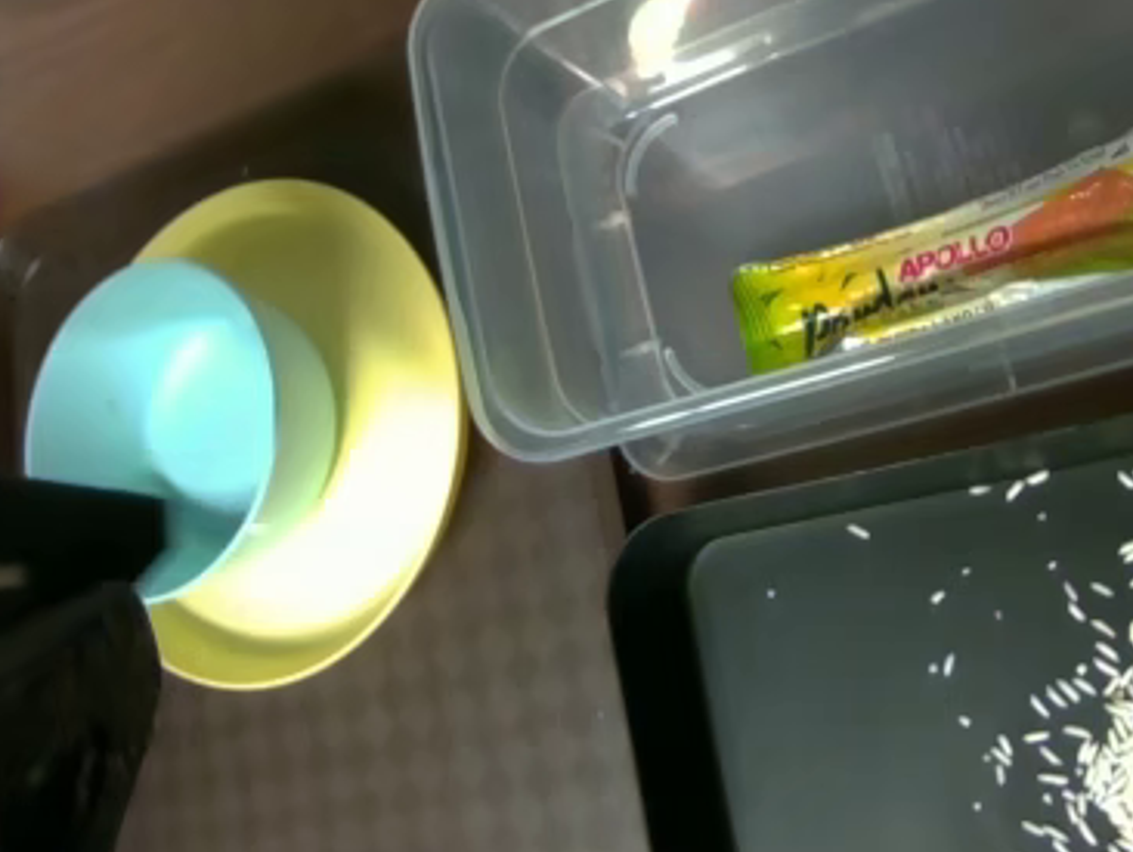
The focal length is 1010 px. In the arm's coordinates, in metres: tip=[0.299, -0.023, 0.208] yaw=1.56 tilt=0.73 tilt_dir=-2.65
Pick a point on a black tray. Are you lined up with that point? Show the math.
Black tray: at (815, 766)
Going straight down, the gripper lands at: (931, 565)
Gap right in the picture ~ -0.035 m
Gap up in the picture ~ -0.058 m
Picture right, in the arm's axes = (cos(yaw), sin(yaw)) = (cos(1.56), sin(1.56)) = (0.011, 1.000)
Picture up, in the arm's axes = (-sin(yaw), cos(yaw)) = (-1.000, 0.011)
Move = gap right * picture right + gap up * picture up = -0.035 * (0.011, 1.000) + (-0.058) * (-1.000, 0.011) = (0.058, -0.036) m
Goal = tip + move = (0.299, -0.023) + (0.058, -0.036) = (0.357, -0.059) m
Length of the move = sqrt(0.058**2 + (-0.036)**2) = 0.068 m
Lined up (within 0.02 m)? 0.068 >= 0.02, so no
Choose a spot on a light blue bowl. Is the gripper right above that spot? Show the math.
Light blue bowl: at (184, 407)
Going straight down, the gripper lands at: (931, 565)
Gap right in the picture ~ -0.279 m
Gap up in the picture ~ 0.051 m
Picture right, in the arm's axes = (cos(yaw), sin(yaw)) = (cos(1.56), sin(1.56)) = (0.011, 1.000)
Picture up, in the arm's axes = (-sin(yaw), cos(yaw)) = (-1.000, 0.011)
Move = gap right * picture right + gap up * picture up = -0.279 * (0.011, 1.000) + 0.051 * (-1.000, 0.011) = (-0.054, -0.278) m
Goal = tip + move = (0.299, -0.023) + (-0.054, -0.278) = (0.245, -0.301) m
Length of the move = sqrt((-0.054)**2 + (-0.278)**2) = 0.283 m
Lined up (within 0.02 m)? 0.283 >= 0.02, so no
